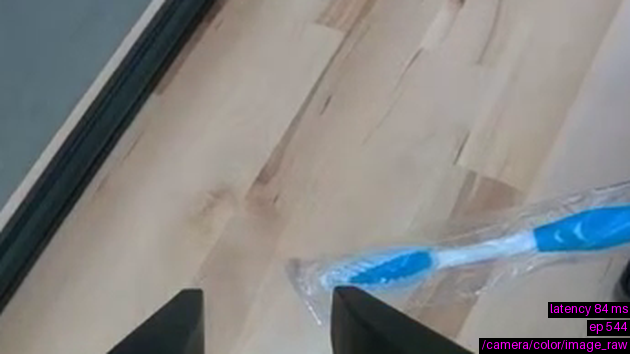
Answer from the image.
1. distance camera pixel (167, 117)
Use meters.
0.368 meters.
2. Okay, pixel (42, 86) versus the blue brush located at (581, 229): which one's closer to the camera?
The blue brush located at (581, 229).
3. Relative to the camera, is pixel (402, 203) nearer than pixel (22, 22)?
Yes.
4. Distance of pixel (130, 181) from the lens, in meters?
0.351 meters.
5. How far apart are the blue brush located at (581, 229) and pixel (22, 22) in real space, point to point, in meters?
1.827 meters.
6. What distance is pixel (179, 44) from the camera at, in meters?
0.386 meters.
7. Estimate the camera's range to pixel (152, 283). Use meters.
0.321 meters.
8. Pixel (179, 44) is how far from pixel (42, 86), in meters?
1.352 meters.
